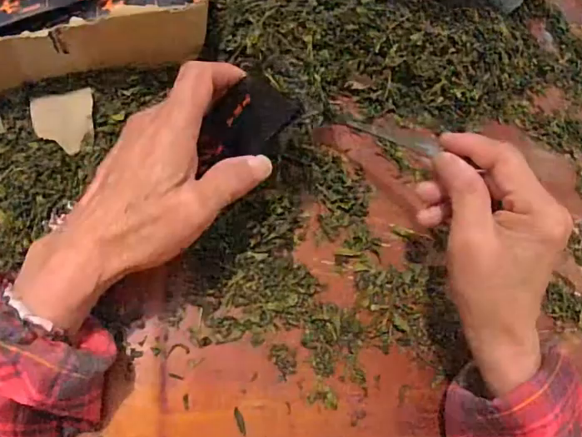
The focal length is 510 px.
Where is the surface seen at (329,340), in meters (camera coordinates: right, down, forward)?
(0.027, 0.083, 0.342)

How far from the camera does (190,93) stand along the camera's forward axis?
279 millimetres

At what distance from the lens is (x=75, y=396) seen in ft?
0.81

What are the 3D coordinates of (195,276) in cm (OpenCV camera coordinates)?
(-6.3, 3.8, 33.1)

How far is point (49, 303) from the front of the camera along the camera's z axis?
9.47 inches

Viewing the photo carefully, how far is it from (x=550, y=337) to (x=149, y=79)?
14.87 inches

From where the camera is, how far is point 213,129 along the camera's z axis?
0.34 metres

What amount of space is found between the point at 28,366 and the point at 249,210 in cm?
17.3

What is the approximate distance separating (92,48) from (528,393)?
354 mm

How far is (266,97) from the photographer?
1.143 ft

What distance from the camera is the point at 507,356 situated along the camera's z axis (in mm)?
274

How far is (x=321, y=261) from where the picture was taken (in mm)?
357

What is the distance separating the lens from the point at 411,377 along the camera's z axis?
348mm

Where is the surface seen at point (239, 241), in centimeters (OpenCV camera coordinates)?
(-3.4, 1.5, 33.9)

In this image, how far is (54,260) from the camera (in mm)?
249
